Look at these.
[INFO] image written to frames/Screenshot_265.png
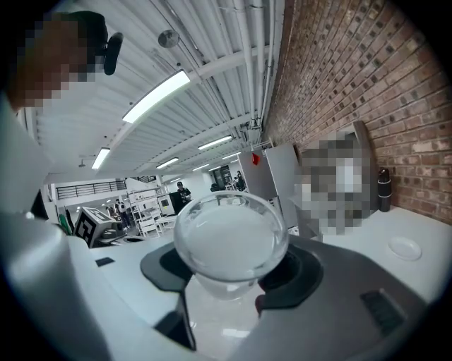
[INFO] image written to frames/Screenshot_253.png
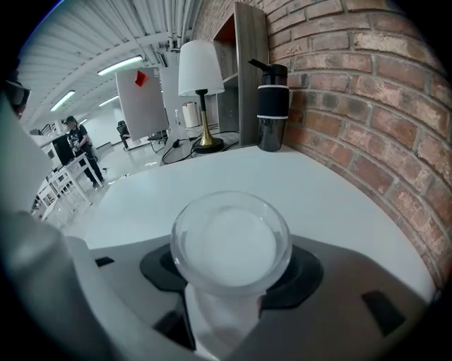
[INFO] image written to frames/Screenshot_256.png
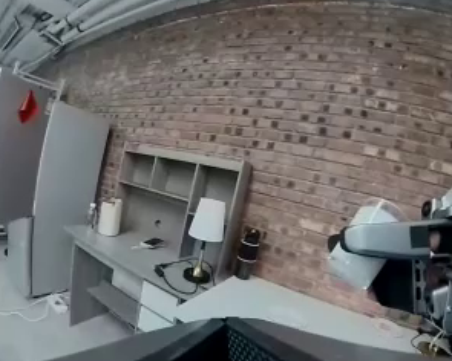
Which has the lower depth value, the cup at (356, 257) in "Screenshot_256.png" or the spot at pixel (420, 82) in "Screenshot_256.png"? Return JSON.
{"result": "cup at (356, 257) in \"Screenshot_256.png\""}

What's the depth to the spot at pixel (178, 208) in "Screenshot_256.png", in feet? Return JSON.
{"result_ft": 4.7}

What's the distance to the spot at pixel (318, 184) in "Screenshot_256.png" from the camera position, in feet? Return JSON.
{"result_ft": 3.6}

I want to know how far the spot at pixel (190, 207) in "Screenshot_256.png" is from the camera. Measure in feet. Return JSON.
{"result_ft": 4.1}

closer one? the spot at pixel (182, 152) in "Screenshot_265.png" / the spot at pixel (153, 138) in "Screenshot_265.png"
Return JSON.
{"result": "spot at pixel (153, 138) in \"Screenshot_265.png\""}

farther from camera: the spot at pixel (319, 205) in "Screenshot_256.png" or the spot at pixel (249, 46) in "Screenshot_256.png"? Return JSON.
{"result": "spot at pixel (249, 46) in \"Screenshot_256.png\""}

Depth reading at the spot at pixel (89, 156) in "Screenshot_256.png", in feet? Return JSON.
{"result_ft": 5.6}

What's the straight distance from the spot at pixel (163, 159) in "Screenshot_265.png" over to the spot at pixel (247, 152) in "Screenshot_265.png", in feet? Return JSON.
{"result_ft": 11.3}

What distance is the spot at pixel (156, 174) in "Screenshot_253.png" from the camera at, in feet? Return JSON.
{"result_ft": 0.9}

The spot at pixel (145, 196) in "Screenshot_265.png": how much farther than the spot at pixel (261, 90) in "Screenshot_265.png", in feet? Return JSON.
{"result_ft": 8.0}

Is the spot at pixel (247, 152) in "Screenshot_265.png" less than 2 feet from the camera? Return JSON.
{"result": false}

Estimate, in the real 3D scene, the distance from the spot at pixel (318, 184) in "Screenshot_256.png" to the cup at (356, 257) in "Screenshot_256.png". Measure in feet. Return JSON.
{"result_ft": 3.2}

